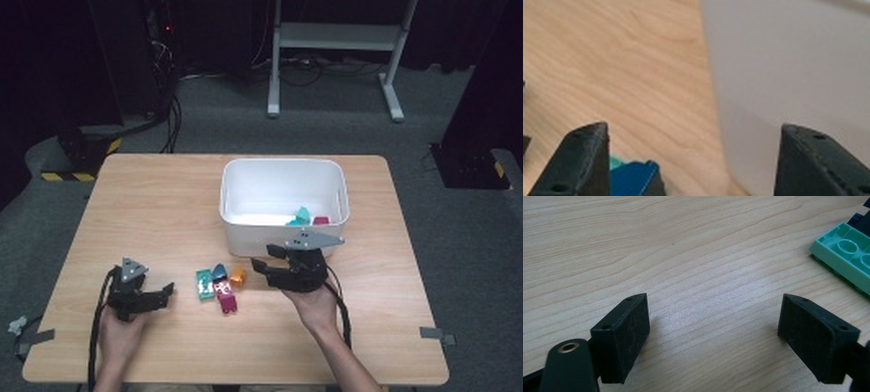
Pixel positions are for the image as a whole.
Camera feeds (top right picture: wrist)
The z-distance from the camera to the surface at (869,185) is 7.7 cm.
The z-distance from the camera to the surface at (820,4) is 12.1 cm.
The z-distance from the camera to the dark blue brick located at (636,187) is 22.0 cm.
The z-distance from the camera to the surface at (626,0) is 46.2 cm.
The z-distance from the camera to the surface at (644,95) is 33.2 cm.
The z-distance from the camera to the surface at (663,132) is 29.5 cm.
